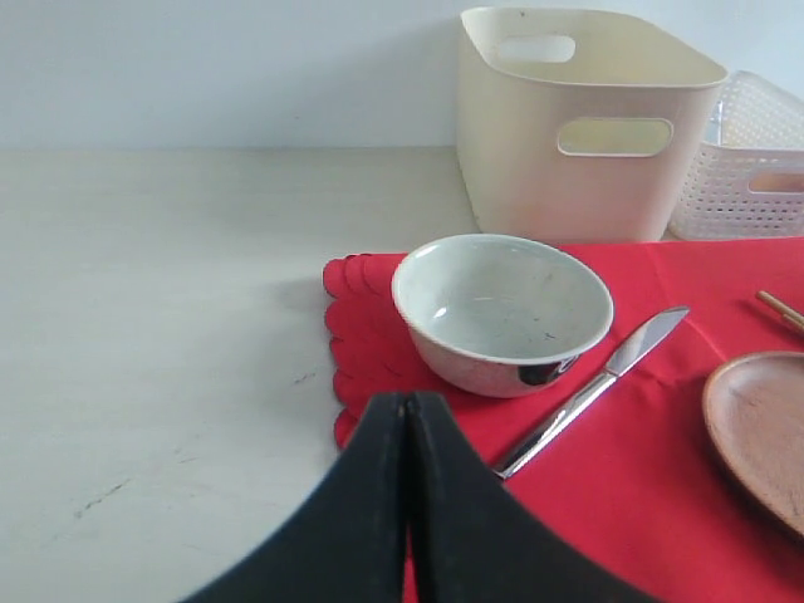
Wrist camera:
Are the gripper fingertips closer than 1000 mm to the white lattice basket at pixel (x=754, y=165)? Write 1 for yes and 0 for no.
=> 1
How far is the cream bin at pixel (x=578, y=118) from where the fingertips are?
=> 336 mm.
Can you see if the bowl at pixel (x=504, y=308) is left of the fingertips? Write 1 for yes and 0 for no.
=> 0
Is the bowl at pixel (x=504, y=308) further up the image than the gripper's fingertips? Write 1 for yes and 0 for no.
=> 1.
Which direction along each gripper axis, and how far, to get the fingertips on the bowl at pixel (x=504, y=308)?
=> 67 mm to the right; 91 mm down; 270 mm forward.
